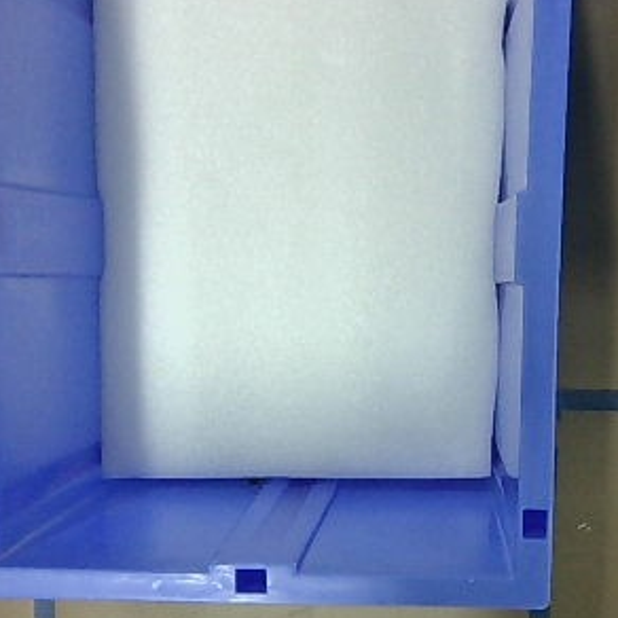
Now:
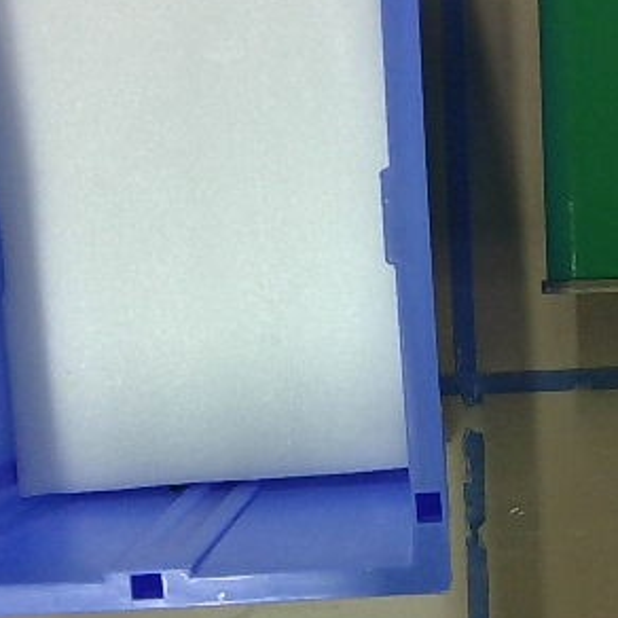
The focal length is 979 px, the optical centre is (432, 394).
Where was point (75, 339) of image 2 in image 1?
[169, 328]
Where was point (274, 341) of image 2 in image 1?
[366, 344]
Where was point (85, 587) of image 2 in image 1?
[189, 577]
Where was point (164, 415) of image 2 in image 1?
[251, 409]
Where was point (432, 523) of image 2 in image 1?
[535, 540]
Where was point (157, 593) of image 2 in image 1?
[260, 588]
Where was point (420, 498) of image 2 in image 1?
[526, 514]
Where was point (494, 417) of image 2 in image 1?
[569, 433]
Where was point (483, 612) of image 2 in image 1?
out of view
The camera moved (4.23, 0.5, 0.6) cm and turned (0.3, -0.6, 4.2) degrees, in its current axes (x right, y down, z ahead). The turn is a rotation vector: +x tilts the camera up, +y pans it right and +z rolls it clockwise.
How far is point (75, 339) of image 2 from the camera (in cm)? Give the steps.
Match in image 1: (169, 328)
Lens distortion: small
With the camera's turn undone = (169, 328) rotated by (-0.3, 0.6, -4.2) degrees = (176, 352)
Shift in x = 176 - 75 = 101 px
Pixels from centre = 176 - 432 = -256 px
Depth = (focal length * move right - pixels from centre * move ahead) / shift = (979 * 4.23 - (-256) * 0.6) / 101 = (4141.17 - (-153.6)) / 101 = 4294.77 / 101 = 42.5 cm
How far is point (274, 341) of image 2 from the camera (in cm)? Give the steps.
Match in image 1: (366, 344)
Lens distortion: small
With the camera's turn undone = (366, 344) rotated by (-0.3, 0.6, -4.2) degrees = (373, 354)
Shift in x = 373 - 274 = 99 px
Pixels from centre = 373 - 432 = -59 px
Depth = (focal length * move right - pixels from centre * move ahead) / shift = (979 * 4.23 - (-59) * 0.6) / 99 = (4141.17 - (-35.4)) / 99 = 4176.57 / 99 = 42.2 cm
